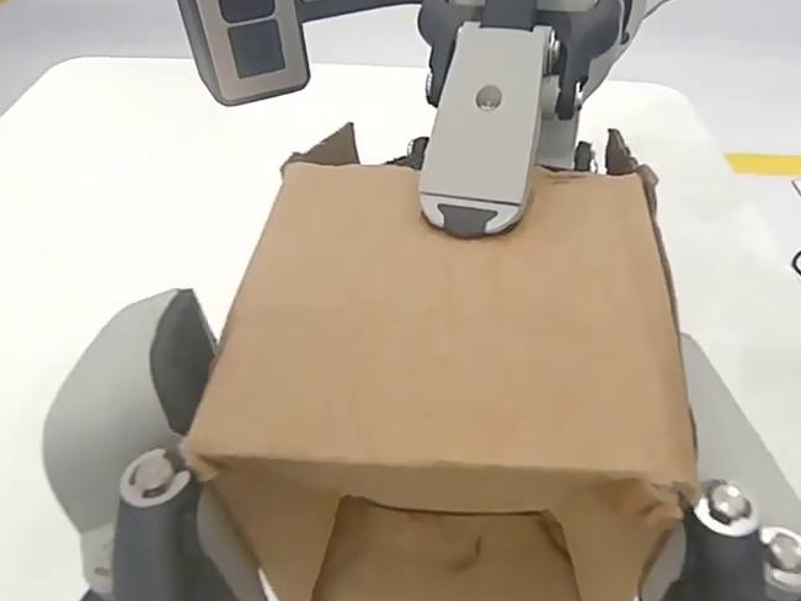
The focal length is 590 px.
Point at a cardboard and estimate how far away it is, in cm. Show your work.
Pixel: (442, 437)
Opposite edges: (209, 380), (686, 396)
Span in pixels = sqrt((686 - 209)**2 + (396 - 380)**2) = 477 px
Physical span ~ 7.9 cm
Distance from the camera = focal length * physical span / span in pixels = 590 * 7.9 / 477 = 9.8 cm
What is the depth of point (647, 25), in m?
2.19
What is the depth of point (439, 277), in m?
0.11
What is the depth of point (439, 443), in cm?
9.1
